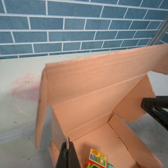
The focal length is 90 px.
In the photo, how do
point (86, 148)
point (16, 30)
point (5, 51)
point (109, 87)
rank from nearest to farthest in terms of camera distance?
1. point (109, 87)
2. point (86, 148)
3. point (16, 30)
4. point (5, 51)

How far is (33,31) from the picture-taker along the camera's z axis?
33.9cm

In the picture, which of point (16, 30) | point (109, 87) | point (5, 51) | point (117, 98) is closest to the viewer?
point (109, 87)

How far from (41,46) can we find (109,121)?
36.5cm

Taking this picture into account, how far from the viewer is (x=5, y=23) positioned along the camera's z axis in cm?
28.4

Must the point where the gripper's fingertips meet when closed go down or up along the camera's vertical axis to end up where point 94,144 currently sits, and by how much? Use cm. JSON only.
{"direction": "down", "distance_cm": 6.1}

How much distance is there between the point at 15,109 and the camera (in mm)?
206

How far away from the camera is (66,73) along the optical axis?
67 millimetres

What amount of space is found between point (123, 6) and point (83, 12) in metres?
0.185

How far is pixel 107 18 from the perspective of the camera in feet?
1.484

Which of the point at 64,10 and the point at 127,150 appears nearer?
the point at 127,150

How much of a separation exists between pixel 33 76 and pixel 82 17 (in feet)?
0.942

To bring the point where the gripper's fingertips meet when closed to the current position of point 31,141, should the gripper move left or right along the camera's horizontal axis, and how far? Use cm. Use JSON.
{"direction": "left", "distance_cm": 8.9}

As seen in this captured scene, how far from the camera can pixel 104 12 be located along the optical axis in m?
0.431

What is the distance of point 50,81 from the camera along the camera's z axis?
6.4 centimetres

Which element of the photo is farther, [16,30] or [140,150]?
[16,30]

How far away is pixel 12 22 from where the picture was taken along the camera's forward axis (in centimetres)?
29.2

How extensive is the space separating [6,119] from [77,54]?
0.382 m

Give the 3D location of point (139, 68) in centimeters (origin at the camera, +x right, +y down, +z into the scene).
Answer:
(5.9, -1.5, 12.0)

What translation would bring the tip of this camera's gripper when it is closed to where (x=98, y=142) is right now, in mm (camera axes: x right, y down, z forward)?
(47, 59, 114)

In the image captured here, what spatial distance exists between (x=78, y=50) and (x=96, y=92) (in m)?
0.409

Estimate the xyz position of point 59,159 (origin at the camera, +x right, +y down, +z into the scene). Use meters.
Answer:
(-0.018, 0.051, 0.063)

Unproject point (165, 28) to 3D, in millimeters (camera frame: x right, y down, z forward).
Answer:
(435, -283, 639)

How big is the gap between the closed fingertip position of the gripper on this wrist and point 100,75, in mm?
72

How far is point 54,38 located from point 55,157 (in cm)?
38.9

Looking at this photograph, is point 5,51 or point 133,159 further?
point 5,51

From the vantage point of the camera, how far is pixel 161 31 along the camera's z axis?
659mm
